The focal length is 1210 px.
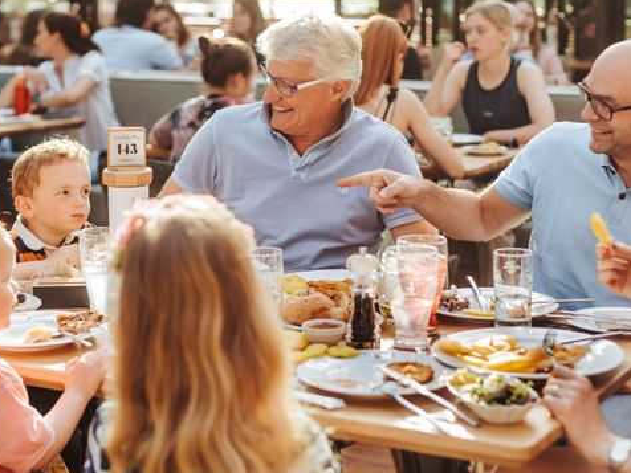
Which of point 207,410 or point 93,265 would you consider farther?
point 93,265

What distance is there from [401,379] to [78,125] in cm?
485

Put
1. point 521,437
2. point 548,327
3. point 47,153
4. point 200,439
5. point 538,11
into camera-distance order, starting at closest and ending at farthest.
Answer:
1. point 200,439
2. point 521,437
3. point 548,327
4. point 47,153
5. point 538,11

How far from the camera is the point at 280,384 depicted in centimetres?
151

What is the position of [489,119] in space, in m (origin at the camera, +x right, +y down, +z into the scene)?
(0.84, -0.56, 5.90)

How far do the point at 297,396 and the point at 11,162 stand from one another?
4.97 metres

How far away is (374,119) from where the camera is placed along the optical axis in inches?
119

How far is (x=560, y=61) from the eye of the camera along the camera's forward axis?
10.0m

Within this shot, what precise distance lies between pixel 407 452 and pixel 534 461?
22 cm

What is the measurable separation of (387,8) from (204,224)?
6463 millimetres

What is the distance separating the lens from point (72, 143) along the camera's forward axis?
3.08m

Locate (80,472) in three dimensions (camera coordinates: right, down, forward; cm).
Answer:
(-51, 52, 264)

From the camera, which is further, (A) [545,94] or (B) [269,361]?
(A) [545,94]

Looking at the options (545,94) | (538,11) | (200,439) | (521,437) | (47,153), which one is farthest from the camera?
(538,11)

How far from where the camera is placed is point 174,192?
311 cm

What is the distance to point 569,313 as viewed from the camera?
2.35 m

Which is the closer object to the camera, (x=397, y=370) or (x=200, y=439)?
(x=200, y=439)

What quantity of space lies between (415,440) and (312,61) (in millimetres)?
1360

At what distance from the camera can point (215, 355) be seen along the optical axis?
146 cm

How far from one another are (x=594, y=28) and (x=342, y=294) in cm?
1019

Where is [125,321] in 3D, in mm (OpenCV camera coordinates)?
(-235, 105, 1495)

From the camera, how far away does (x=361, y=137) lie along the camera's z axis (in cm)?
296

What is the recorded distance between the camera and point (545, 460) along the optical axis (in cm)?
213
